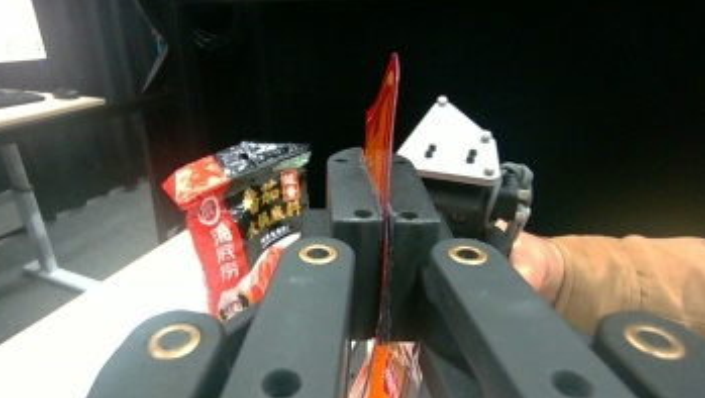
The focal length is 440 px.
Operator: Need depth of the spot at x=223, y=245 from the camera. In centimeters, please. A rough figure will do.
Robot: 40 centimeters.
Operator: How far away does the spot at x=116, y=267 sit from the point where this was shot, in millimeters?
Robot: 1814 millimeters.
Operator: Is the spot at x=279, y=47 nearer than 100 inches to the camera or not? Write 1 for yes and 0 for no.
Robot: 1
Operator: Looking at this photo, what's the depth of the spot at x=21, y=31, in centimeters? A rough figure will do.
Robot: 153 centimeters.
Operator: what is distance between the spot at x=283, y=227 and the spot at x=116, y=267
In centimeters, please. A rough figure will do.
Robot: 166 centimeters.
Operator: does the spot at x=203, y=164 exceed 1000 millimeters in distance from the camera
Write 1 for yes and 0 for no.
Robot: 0
